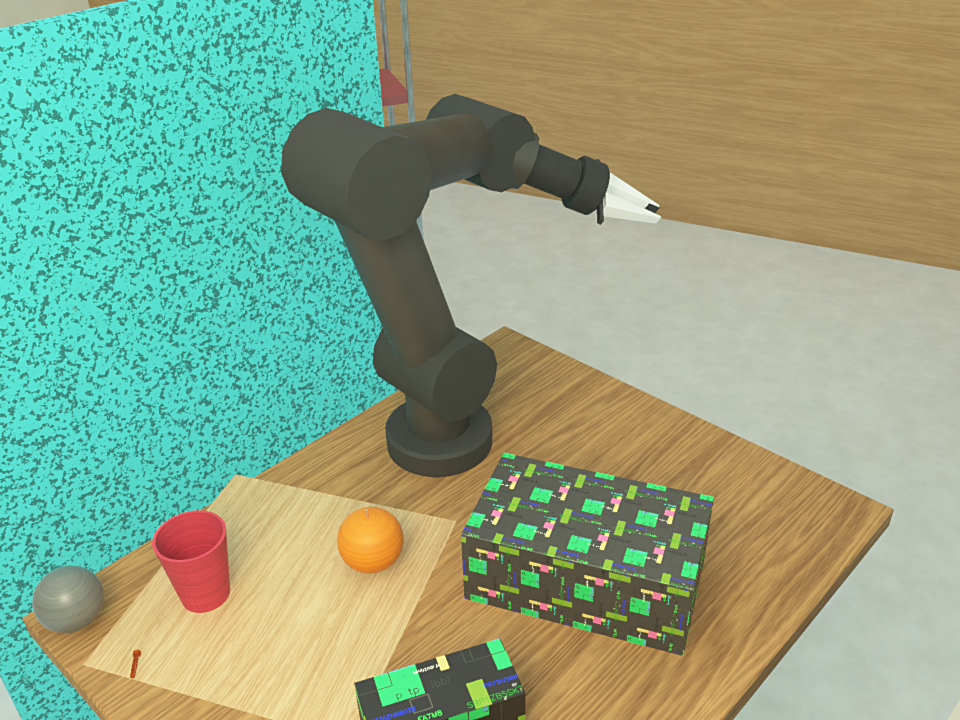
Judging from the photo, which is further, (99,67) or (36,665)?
(36,665)

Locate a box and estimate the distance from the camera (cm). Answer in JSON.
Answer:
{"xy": [588, 551], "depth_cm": 89.6}

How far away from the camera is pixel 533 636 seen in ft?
3.056

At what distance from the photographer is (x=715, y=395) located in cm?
235.5

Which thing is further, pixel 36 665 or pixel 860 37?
pixel 860 37

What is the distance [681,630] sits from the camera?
34.94 inches

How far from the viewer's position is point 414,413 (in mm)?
1119

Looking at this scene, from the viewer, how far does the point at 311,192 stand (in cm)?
89.6

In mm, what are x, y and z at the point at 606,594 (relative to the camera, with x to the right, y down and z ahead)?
(121, 225, 896)

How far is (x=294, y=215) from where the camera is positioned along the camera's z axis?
4.461 ft

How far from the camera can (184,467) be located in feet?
4.545

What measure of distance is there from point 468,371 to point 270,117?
0.476 meters

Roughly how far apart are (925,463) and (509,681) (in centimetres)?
164.2

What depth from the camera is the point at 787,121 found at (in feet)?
9.290

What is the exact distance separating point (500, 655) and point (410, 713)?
96 mm

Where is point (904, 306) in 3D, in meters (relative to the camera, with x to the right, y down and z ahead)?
(1.216, -0.153, 2.678)

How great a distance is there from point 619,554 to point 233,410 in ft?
2.411

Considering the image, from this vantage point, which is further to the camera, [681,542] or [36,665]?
[36,665]
